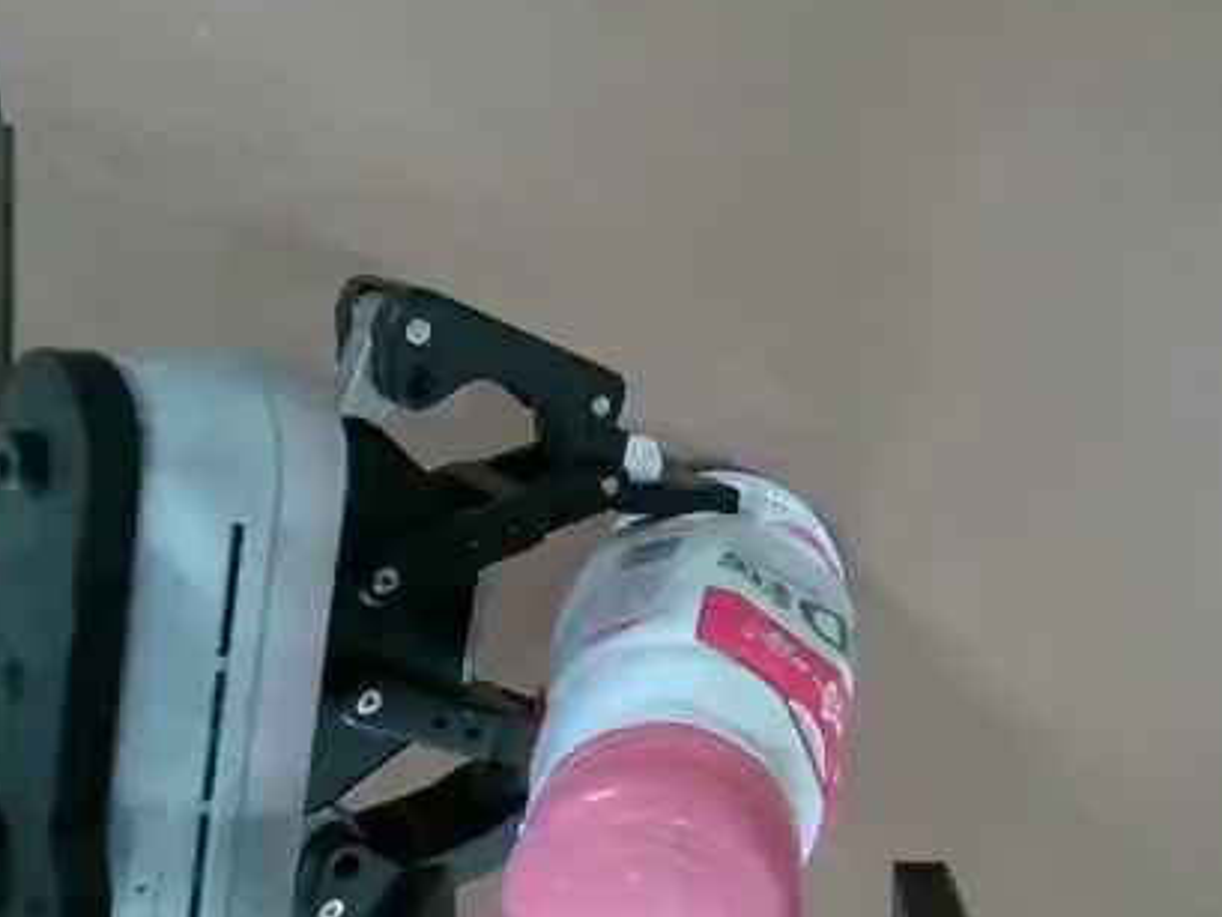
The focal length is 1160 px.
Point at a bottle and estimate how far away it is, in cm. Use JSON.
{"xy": [685, 772], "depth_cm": 14.7}
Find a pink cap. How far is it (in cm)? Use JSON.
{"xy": [652, 885], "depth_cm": 13.9}
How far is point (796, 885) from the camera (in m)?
0.143
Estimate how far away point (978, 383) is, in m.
0.328
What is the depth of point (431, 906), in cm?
13.5
